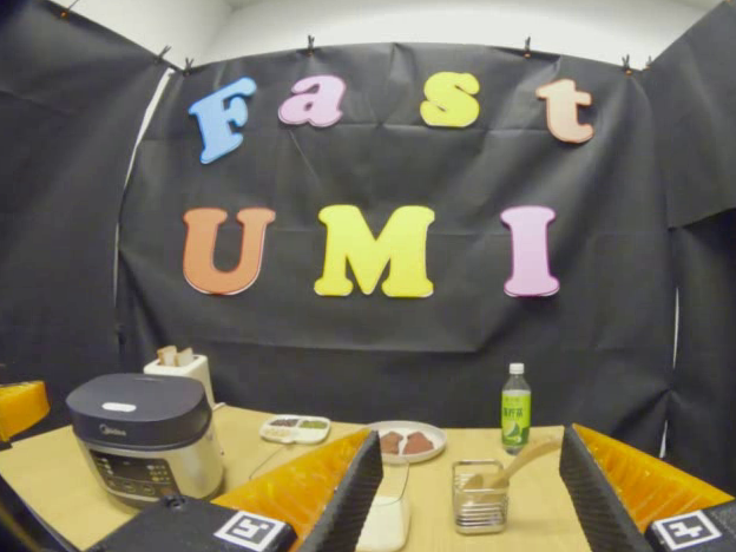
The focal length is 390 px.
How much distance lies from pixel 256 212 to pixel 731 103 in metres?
1.465

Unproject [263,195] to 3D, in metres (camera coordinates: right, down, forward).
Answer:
(-0.344, -0.285, 1.148)

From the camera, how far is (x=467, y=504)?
411mm

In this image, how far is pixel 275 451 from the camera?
730 millimetres

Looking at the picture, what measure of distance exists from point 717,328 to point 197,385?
1.230 meters

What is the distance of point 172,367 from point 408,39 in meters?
1.496

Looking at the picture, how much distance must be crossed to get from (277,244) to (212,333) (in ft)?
1.219

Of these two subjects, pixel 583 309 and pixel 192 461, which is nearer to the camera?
pixel 192 461

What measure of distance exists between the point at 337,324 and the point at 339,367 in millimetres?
144

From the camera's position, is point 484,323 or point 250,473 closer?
point 250,473

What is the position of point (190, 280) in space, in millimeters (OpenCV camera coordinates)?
(-577, 10, 1110)

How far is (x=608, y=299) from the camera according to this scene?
955 mm

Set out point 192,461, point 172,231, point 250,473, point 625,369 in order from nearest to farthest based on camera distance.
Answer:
point 192,461, point 250,473, point 625,369, point 172,231

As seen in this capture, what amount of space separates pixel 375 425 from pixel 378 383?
0.219m

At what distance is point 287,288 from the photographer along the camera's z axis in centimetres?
112.7

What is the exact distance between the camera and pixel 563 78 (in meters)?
1.087

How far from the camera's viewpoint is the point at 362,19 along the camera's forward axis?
1255mm

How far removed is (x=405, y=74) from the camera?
1.187m

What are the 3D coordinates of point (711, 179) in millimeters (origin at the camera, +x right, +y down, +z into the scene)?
(926, -330, 686)

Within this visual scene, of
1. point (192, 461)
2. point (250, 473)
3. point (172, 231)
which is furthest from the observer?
point (172, 231)

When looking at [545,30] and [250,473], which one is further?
[545,30]

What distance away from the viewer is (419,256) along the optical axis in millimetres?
1116

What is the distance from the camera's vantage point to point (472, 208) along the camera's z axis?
3.614ft
